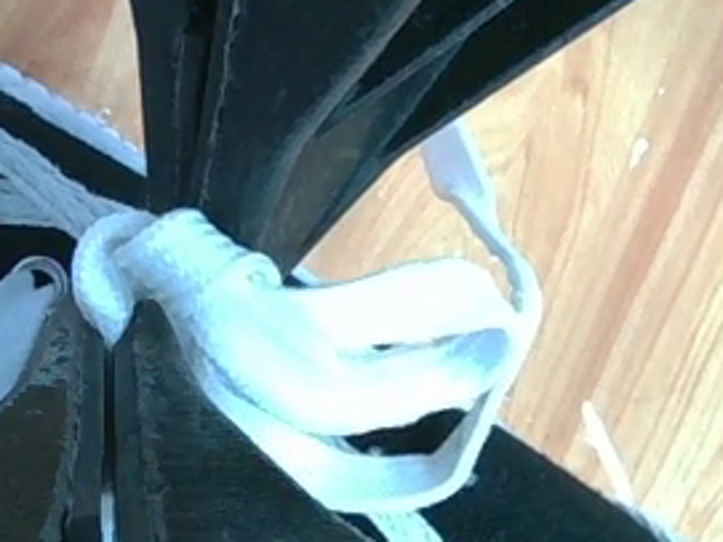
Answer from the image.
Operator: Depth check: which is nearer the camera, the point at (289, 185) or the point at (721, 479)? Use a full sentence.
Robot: Of the point at (289, 185) and the point at (721, 479), the camera is closer to the point at (289, 185).
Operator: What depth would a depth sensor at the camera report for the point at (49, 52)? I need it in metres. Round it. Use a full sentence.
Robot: The range from the camera to the point at (49, 52) is 0.20 m.
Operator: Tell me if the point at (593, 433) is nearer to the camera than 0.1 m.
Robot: No.
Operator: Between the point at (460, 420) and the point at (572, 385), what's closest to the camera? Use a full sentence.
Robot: Between the point at (460, 420) and the point at (572, 385), the one more in the foreground is the point at (460, 420).
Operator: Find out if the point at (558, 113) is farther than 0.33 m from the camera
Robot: No.
